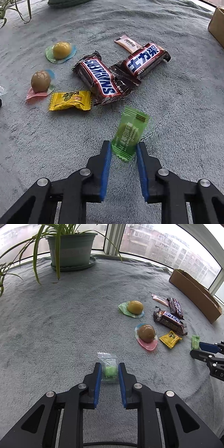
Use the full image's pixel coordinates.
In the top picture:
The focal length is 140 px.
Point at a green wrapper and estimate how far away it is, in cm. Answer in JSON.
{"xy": [129, 131], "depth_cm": 11.4}
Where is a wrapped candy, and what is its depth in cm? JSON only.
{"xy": [70, 101], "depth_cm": 13.1}
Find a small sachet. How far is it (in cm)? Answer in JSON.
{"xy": [128, 44], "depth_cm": 17.9}
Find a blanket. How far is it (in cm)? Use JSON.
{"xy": [200, 108], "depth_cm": 14.3}
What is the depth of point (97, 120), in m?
0.135
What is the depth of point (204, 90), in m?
0.154
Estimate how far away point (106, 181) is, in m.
0.078
